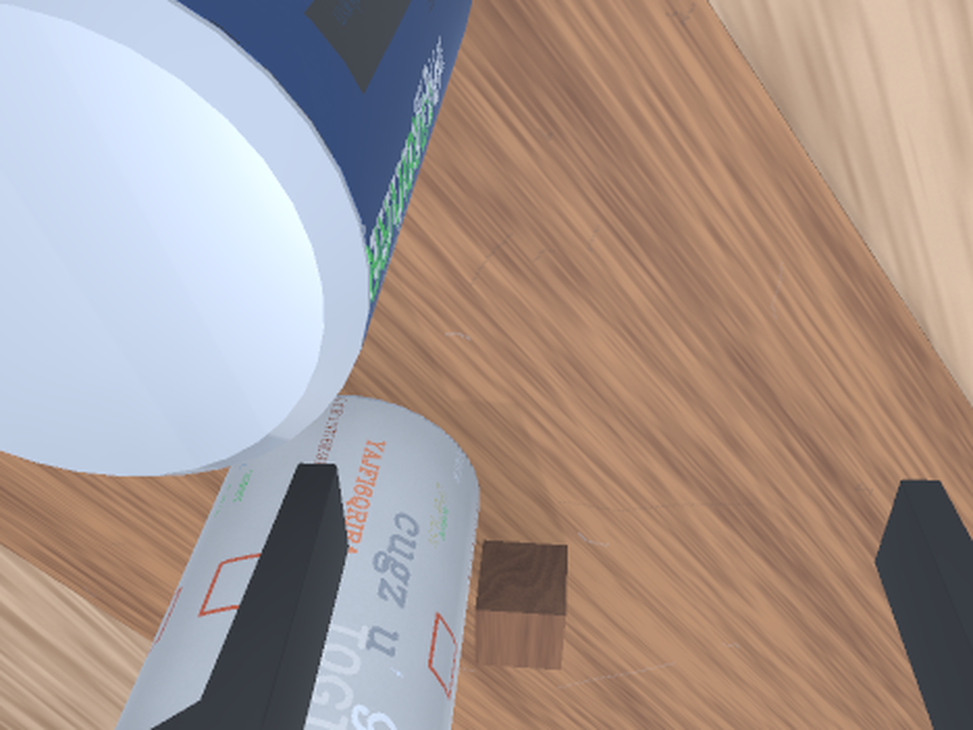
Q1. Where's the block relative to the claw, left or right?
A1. From what I can see, left.

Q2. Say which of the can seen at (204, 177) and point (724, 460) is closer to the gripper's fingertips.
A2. Nearer: the can seen at (204, 177)

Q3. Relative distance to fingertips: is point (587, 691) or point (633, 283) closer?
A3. It's point (633, 283).

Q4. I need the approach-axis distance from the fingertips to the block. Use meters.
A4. It's 0.088 m.

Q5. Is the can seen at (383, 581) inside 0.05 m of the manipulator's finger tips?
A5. Nope.

